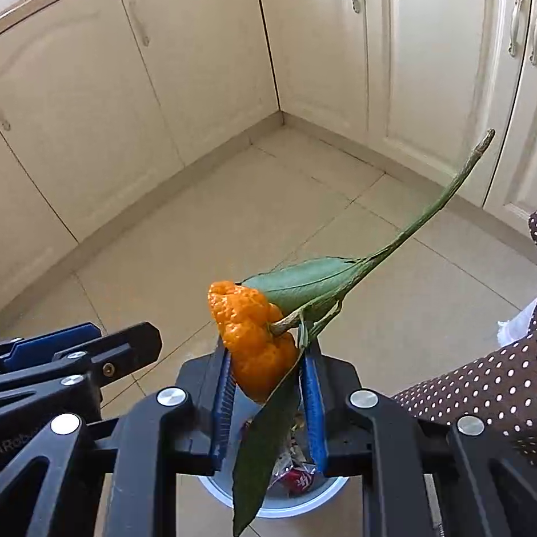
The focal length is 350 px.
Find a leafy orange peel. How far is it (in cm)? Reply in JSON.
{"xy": [253, 342], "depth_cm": 10.1}
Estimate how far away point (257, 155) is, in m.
1.23
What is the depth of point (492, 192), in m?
0.76
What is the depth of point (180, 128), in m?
1.02
